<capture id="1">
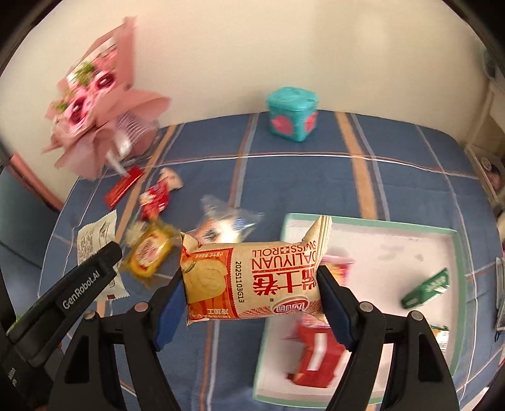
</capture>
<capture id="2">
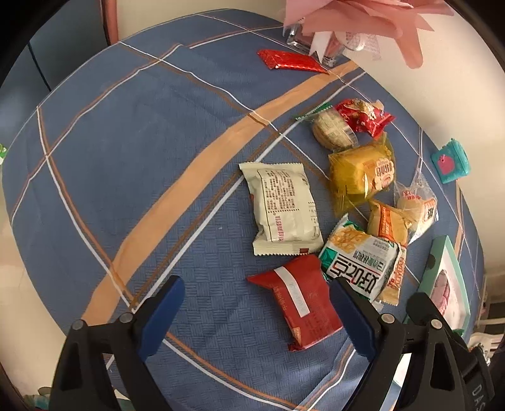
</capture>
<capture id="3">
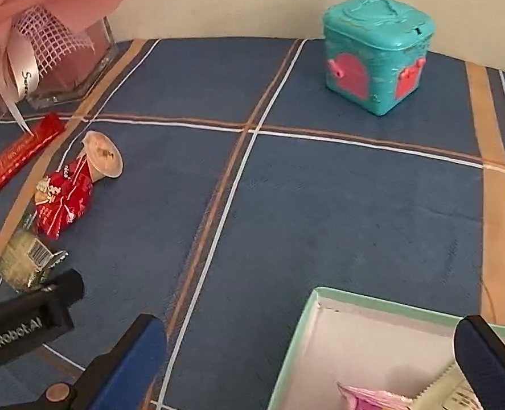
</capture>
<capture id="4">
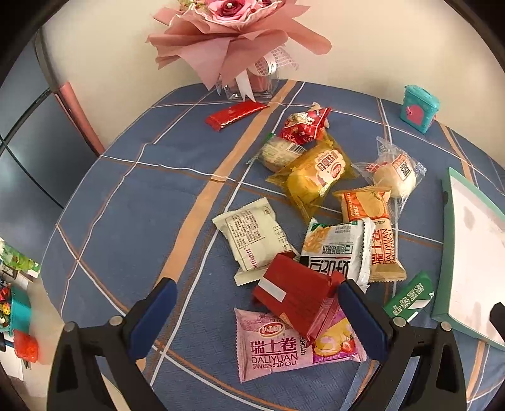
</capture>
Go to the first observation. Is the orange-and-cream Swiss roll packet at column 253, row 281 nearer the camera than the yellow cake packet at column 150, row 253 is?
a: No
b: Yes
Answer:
b
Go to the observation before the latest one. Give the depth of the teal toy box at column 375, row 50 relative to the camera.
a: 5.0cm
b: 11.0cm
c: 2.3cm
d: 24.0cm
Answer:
d
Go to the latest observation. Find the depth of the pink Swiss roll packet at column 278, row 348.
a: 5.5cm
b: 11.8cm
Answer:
b
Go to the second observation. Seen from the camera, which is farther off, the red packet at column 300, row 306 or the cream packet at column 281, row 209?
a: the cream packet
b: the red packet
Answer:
a
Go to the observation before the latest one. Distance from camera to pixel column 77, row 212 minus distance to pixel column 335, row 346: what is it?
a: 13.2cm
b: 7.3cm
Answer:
b
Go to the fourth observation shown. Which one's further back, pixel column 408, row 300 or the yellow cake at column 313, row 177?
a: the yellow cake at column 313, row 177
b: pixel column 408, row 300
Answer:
a
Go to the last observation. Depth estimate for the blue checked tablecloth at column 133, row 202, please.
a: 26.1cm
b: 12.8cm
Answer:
a
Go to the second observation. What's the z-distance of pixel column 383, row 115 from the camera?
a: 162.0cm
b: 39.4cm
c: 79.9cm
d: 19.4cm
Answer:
d
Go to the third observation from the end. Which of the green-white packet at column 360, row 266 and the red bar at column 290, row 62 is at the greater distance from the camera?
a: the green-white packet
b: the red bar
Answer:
b
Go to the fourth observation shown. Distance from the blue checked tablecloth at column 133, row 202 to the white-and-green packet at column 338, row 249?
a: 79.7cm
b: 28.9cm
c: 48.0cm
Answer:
b
